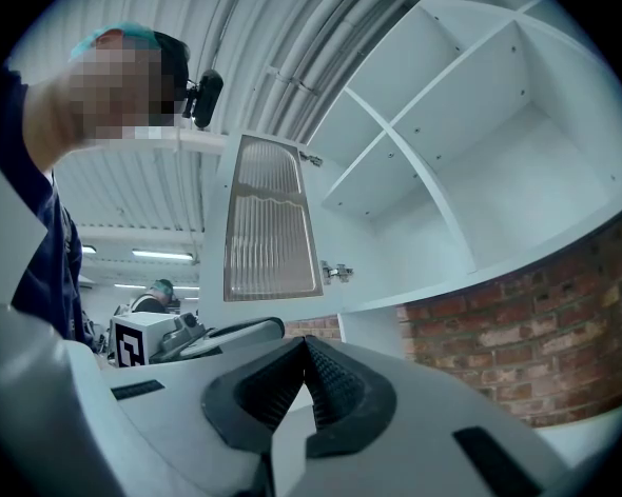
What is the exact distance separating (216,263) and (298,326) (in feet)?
3.614

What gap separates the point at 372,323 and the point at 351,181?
39.7 centimetres

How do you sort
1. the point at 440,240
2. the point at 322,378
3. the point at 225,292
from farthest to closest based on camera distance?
the point at 440,240 → the point at 225,292 → the point at 322,378

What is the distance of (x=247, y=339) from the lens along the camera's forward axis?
13.3 centimetres

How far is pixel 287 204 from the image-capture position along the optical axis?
0.422m

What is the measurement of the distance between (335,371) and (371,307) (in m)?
0.243

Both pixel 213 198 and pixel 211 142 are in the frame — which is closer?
pixel 213 198

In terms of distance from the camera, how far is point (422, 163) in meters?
0.227

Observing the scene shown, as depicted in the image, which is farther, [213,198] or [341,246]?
[341,246]

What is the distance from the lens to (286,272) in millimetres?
341

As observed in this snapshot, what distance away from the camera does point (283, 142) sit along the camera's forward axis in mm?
545

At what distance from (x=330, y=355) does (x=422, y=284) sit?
0.459 meters

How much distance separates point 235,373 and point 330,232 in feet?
1.374

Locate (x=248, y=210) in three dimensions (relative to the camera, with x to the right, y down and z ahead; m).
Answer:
(-0.149, -0.093, 0.360)

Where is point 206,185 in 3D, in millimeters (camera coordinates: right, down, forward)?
(-1387, -846, 1817)

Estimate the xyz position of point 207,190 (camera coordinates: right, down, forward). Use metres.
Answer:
(-1.412, -0.811, 1.882)

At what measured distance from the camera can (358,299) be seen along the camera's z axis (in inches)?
15.81

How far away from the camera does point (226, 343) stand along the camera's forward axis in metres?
0.124

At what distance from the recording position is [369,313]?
412mm

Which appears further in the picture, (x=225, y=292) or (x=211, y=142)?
(x=211, y=142)

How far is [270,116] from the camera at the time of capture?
3.056 ft

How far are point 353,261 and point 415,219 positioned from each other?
0.240 m

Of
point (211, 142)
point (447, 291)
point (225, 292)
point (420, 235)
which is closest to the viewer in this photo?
point (447, 291)
